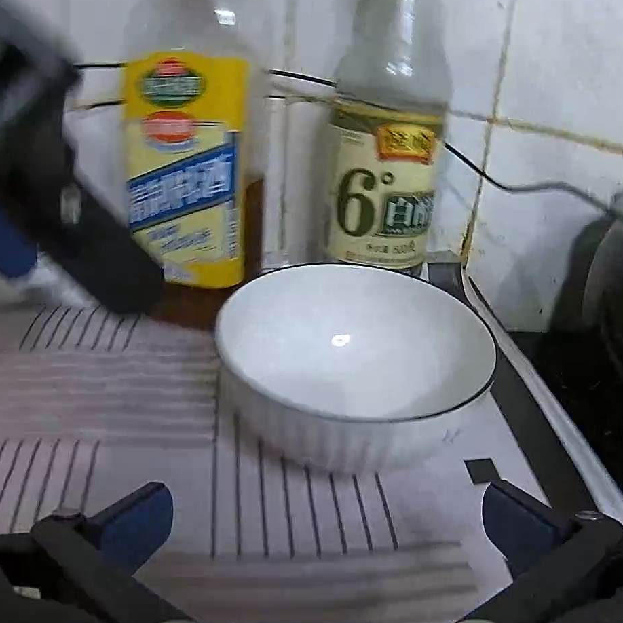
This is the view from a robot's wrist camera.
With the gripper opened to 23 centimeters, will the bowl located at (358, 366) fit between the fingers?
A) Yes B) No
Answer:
A
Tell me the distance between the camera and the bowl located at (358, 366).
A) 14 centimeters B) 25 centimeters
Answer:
B
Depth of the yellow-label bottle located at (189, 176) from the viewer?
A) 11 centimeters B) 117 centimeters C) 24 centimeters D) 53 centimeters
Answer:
C
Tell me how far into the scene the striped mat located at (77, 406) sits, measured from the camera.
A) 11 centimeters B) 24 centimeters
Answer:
B
